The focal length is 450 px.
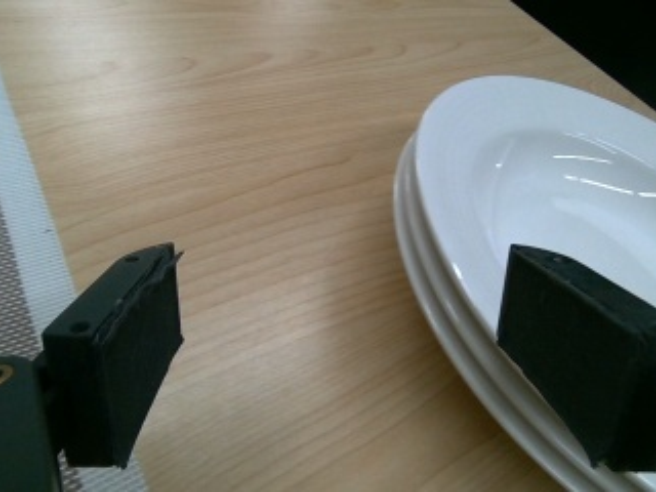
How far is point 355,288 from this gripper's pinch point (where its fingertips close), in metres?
0.07

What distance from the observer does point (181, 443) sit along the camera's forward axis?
131 millimetres

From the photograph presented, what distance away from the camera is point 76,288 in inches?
5.82

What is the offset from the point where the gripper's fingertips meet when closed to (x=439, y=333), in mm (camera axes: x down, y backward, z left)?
(20, -28, -32)

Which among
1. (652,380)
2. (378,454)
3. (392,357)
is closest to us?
(652,380)

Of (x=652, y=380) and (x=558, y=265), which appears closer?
(x=652, y=380)

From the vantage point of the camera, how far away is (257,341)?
15.9 centimetres

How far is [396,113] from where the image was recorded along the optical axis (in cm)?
27.9

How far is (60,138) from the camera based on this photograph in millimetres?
184

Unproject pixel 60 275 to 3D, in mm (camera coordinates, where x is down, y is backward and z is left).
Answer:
(10, -148, 93)

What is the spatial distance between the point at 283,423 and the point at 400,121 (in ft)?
0.64

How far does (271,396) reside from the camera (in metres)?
0.15

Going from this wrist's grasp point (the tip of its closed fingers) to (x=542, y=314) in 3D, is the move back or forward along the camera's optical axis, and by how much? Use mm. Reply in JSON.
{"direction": "back", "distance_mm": 28}

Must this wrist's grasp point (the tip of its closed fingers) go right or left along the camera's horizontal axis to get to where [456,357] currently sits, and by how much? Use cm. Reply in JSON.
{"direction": "right", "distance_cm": 3.6}

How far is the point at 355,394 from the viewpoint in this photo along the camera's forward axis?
159 millimetres

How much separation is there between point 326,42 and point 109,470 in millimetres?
283

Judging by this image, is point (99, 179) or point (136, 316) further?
point (99, 179)

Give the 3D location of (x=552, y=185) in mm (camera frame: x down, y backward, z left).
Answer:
(-30, -230, -112)

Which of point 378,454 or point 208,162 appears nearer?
point 378,454

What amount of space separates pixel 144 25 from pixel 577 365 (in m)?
0.27

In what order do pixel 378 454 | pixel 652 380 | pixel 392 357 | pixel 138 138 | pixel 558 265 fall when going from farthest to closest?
pixel 138 138 > pixel 392 357 > pixel 378 454 > pixel 558 265 > pixel 652 380

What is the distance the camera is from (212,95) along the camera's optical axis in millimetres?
233

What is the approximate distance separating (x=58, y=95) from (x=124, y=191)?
66 mm

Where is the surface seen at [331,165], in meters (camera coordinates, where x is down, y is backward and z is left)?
(-0.041, -0.229, -0.001)

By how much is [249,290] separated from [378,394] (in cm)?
6.1

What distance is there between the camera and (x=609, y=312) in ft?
0.24

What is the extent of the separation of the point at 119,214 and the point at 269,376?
0.09 m
